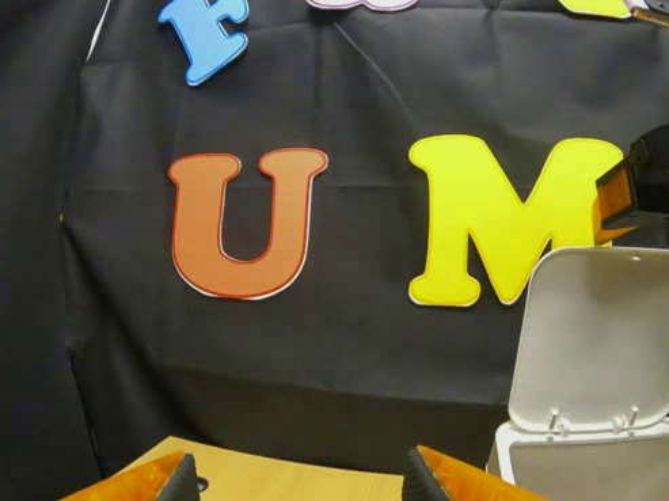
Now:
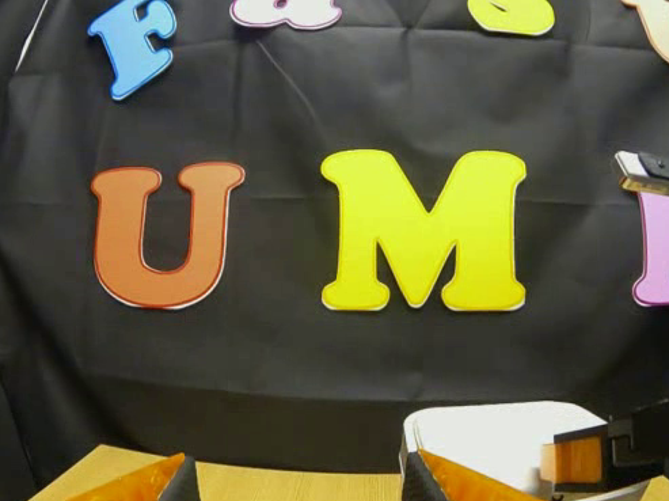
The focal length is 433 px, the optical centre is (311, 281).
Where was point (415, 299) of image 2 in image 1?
[508, 295]
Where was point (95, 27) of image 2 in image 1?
[165, 14]
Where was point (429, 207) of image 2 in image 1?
[524, 196]
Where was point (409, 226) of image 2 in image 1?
[502, 216]
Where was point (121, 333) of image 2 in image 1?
[199, 324]
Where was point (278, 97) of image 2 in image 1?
[361, 80]
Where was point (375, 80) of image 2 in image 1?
[462, 63]
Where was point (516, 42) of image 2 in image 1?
[603, 25]
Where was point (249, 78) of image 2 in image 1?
[328, 61]
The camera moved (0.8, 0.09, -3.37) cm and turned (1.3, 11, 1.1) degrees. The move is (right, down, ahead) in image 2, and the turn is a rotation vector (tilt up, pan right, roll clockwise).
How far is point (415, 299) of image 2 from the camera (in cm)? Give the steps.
Match in image 1: (508, 295)
Lens distortion: too large to triangulate
Depth ≈ 67.0 cm
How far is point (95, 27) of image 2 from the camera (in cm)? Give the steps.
Match in image 1: (165, 14)
Lens distortion: too large to triangulate
Depth ≈ 67.6 cm
